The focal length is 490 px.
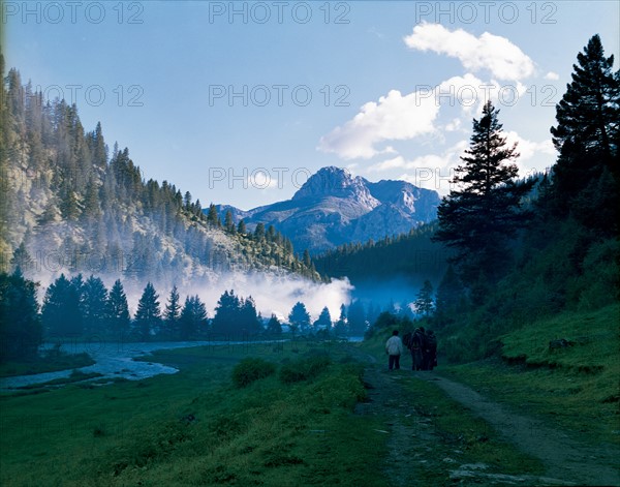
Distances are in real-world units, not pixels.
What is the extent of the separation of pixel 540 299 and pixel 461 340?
6.98 meters

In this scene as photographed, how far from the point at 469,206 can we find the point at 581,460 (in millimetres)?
44204

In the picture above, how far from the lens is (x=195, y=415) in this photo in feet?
114

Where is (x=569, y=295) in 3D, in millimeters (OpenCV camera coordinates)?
(16003, 3181, 30359)

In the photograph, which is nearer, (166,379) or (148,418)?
(148,418)

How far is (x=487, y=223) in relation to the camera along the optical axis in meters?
50.5

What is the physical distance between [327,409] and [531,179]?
43312 mm

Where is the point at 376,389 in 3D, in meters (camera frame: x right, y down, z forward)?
(2.91, 6.36, 21.53)

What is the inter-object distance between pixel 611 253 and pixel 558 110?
21165mm

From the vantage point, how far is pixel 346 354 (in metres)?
79.2

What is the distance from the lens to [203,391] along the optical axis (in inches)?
2050

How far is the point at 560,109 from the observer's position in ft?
148

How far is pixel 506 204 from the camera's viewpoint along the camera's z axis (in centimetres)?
5003

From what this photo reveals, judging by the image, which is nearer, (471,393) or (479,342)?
(471,393)

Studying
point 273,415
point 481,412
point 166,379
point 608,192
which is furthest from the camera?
point 166,379

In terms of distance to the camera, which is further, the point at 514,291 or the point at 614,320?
the point at 514,291

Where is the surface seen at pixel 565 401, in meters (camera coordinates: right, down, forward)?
(8.18, 5.06, 15.77)

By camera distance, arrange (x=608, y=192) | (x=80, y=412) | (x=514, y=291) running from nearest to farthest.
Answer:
(x=608, y=192) < (x=514, y=291) < (x=80, y=412)

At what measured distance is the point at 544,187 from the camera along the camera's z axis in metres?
53.5

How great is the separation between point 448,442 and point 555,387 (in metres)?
8.66

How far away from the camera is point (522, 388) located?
19438 millimetres

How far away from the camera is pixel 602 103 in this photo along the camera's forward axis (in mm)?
41250

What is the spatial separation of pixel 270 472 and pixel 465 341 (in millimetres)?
28871
